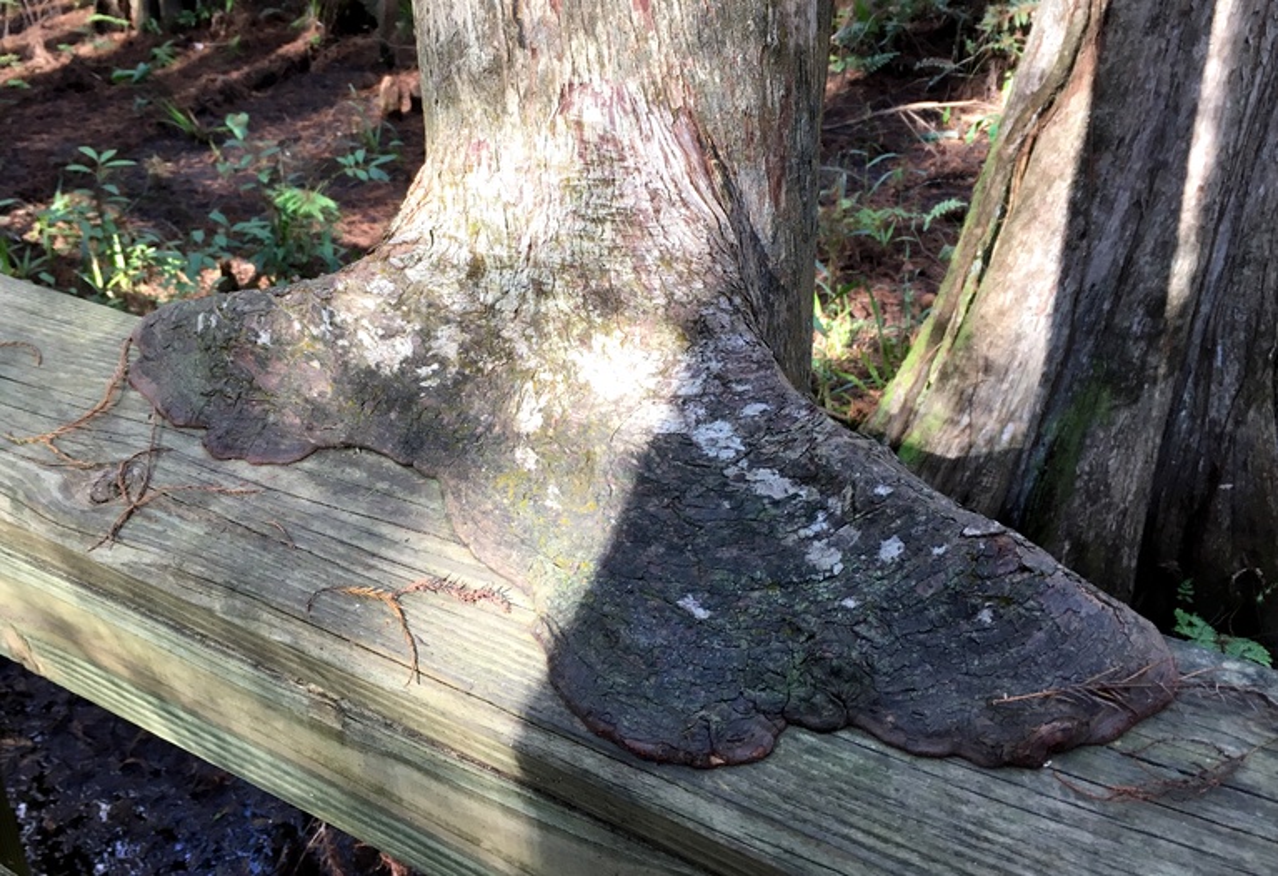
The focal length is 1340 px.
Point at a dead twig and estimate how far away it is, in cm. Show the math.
Location: (419, 588)
Endpoints: (307, 608), (509, 600)
Span in the image = √((509 − 307)² + (608 − 600)²) = 202 px
Real span ≈ 8.0 cm
Distance from the camera = focal length × real span ÷ span in the image = 1340 × 8.0 ÷ 202 = 53.1 cm
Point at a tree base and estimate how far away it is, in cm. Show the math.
Location: (672, 513)
Endpoints: (172, 305), (1147, 713)
Span in the image = √((1147 − 172)² + (713 − 305)²) = 1057 px
Real span ≈ 41.8 cm
Distance from the camera = focal length × real span ÷ span in the image = 1340 × 41.8 ÷ 1057 = 53.0 cm
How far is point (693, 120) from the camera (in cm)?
59.1
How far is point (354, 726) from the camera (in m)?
0.533
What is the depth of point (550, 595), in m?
0.525
